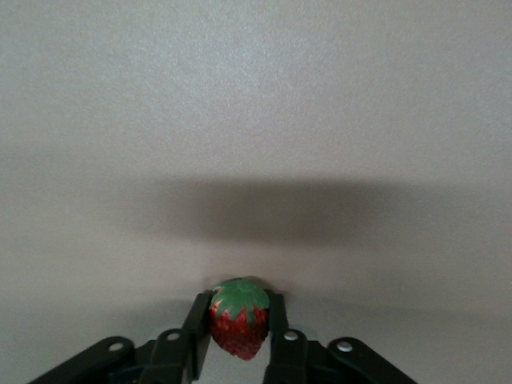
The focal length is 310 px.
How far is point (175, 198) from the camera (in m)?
0.15
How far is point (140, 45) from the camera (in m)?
0.14
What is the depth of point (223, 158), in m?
0.15
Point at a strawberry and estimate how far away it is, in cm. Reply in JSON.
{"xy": [238, 307], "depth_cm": 13.6}
